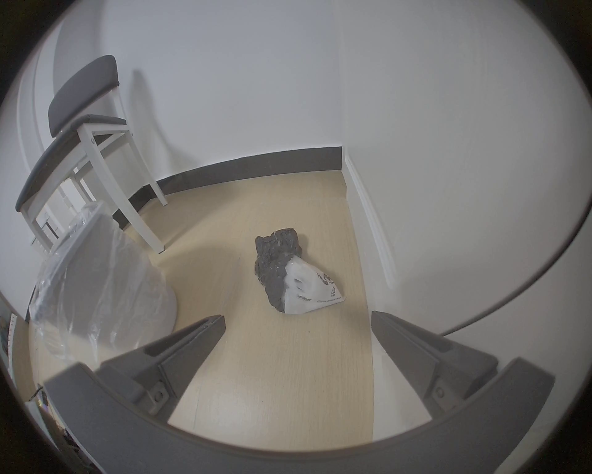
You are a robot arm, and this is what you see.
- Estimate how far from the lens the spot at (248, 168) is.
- 606 millimetres
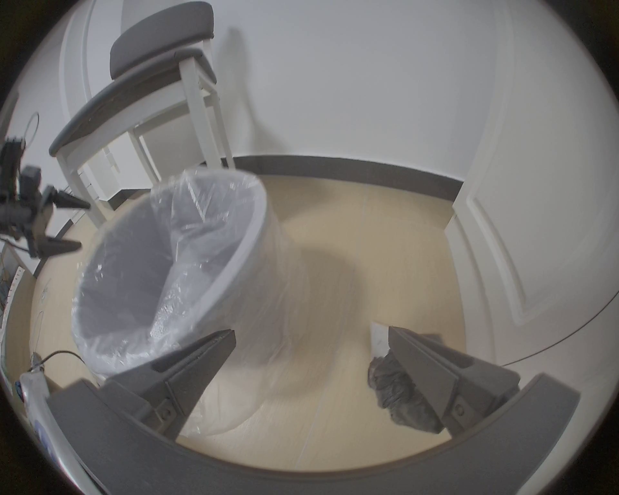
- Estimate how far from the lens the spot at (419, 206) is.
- 503 millimetres
